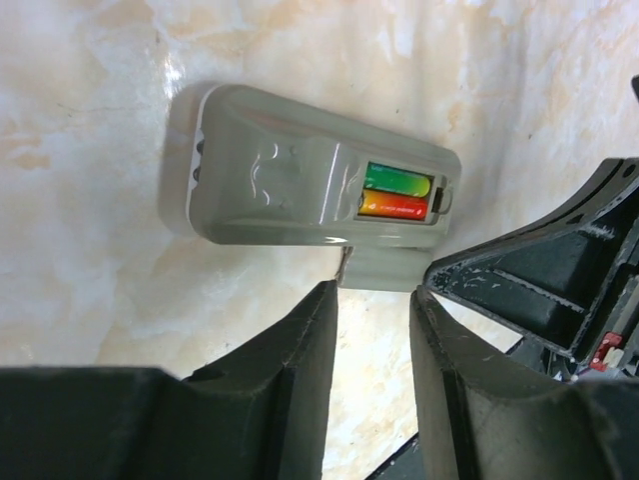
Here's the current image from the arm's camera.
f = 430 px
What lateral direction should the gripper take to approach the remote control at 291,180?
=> Left
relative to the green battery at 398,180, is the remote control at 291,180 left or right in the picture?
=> Left
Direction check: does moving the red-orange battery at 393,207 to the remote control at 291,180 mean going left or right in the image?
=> Left
